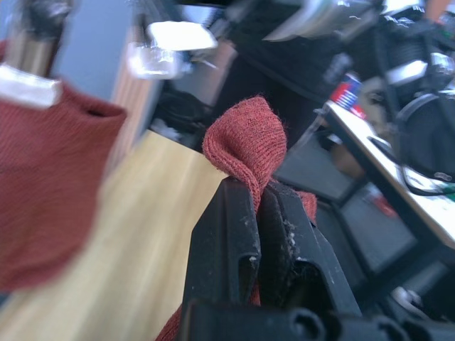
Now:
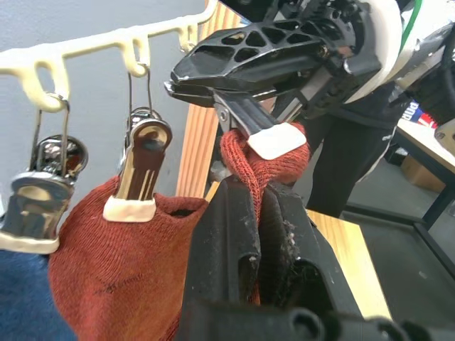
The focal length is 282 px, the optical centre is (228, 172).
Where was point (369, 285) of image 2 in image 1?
hidden
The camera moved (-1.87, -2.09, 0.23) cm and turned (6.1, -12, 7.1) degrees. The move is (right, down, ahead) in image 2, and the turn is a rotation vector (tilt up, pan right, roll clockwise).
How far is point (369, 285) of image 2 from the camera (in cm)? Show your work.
Match in image 1: hidden, so can't triangulate
Estimated depth ~ 53.9 cm
